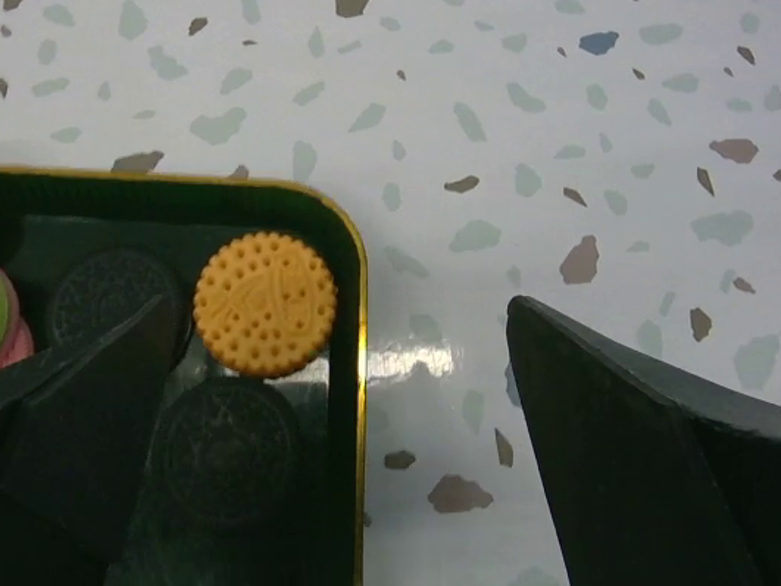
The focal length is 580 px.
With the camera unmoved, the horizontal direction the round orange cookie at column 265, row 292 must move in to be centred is right.
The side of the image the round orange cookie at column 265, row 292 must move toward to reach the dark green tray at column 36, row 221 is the left.
